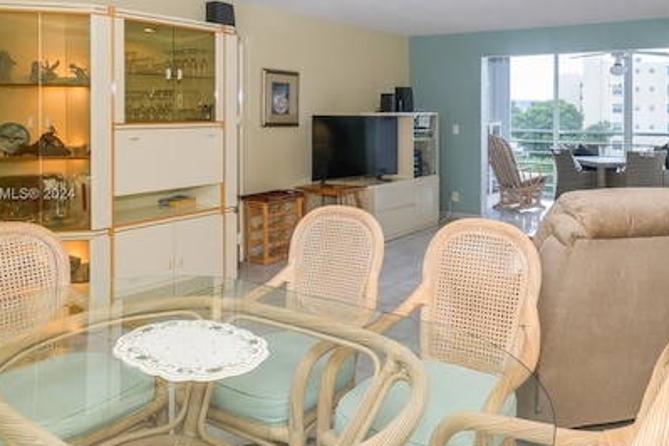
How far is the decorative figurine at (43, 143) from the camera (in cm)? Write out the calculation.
Endpoints: (16, 152), (71, 152)
Actual size: about 34.1 cm
Size in pixels = 71 - 16 = 55 px
Focal length: about 640 px
Depth = focal length * actual size / size in pixels = 640 * 34.1 / 55 = 396.8 cm
